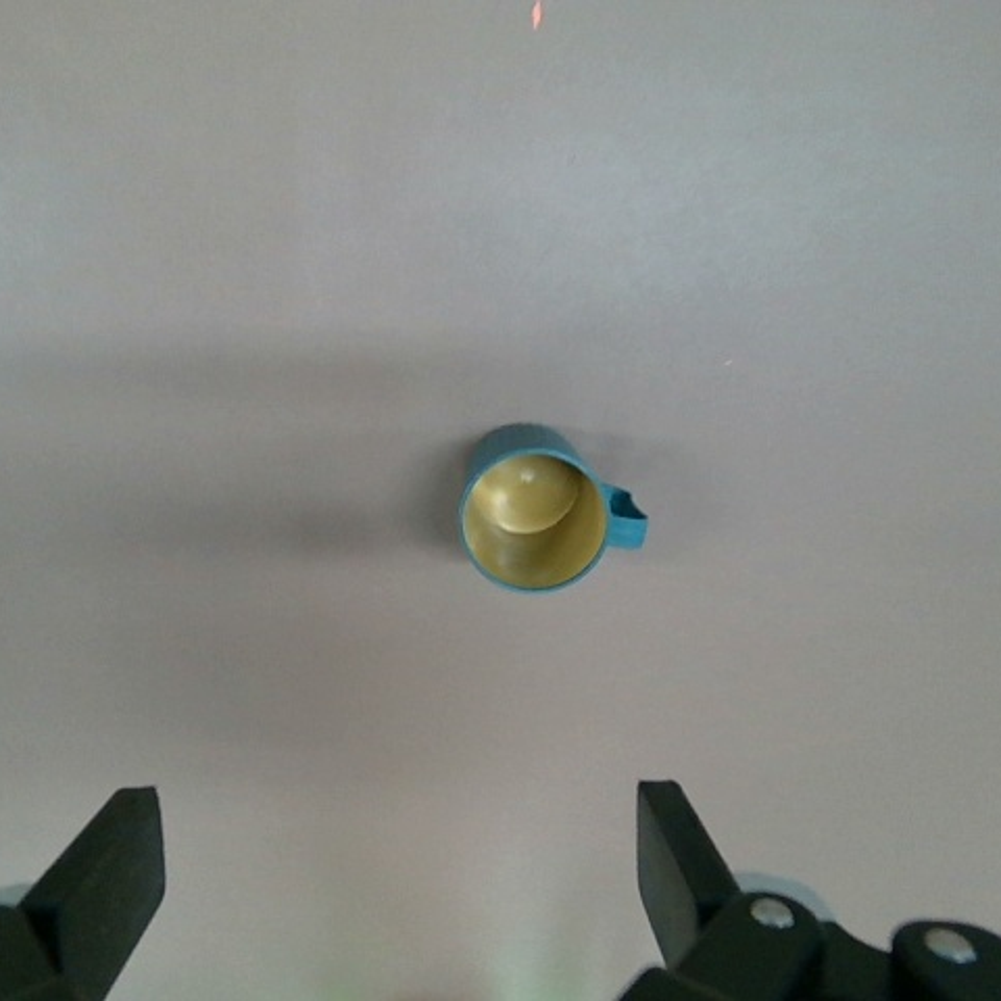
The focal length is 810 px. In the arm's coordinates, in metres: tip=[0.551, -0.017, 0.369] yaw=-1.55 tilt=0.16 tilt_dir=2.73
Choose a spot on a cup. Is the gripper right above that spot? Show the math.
Cup: at (539, 520)
Spot straight below the gripper: (468, 449)
Offset right in the image ≈ 0.046 m
Offset up in the image ≈ -0.047 m
Image right, in the arm's axes = (cos(yaw), sin(yaw)) = (cos(-1.55), sin(-1.55)) = (0.021, -1.000)
Image up, in the arm's axes = (-sin(yaw), cos(yaw)) = (1.000, 0.021)
Move = offset right * image right + offset up * image up = 0.046 * (0.021, -1.000) + (-0.047) * (1.000, 0.021) = (-0.046, -0.047) m
New position = tip + move = (0.551, -0.017) + (-0.046, -0.047) = (0.505, -0.064) m
Length of the move = sqrt((-0.046)^2 + (-0.047)^2) = 0.066 m
Lined up (within 0.02 m)? 0.066 >= 0.02, so no
